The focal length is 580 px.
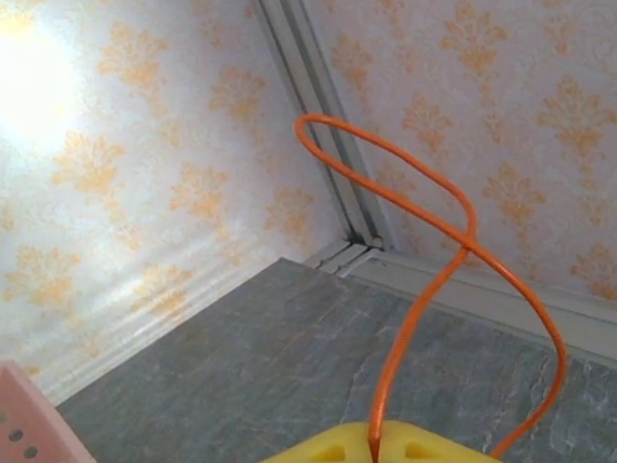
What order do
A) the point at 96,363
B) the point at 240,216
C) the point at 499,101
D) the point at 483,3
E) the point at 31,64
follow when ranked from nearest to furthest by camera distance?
the point at 483,3, the point at 499,101, the point at 31,64, the point at 96,363, the point at 240,216

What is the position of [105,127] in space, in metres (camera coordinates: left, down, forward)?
(0.162, -0.083, 0.486)

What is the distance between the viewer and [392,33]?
452 millimetres

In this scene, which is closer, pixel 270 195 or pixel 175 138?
pixel 175 138

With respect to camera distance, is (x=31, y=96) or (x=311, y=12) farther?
(x=311, y=12)

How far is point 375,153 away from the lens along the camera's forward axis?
0.555 metres

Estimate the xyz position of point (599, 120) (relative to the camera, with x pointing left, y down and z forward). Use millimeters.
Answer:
(-181, -69, 341)

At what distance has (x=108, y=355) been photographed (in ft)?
1.675

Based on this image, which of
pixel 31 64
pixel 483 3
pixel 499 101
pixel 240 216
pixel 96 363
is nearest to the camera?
pixel 483 3

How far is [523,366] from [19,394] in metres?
0.301

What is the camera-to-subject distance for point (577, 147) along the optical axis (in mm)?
364

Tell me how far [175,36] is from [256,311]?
0.798ft

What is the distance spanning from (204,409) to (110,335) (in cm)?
14.8

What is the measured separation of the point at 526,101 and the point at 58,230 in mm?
367

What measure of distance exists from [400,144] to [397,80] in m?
0.063

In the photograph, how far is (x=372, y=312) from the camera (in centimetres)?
42.7

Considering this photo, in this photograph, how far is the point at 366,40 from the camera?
0.482 m

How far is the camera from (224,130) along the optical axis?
539 mm

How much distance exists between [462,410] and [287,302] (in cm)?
21.6

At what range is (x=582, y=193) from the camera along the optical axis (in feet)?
1.247

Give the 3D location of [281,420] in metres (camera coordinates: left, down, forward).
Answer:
(0.016, 0.116, 0.358)

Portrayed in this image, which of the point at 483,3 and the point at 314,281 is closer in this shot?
the point at 483,3

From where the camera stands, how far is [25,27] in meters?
0.449
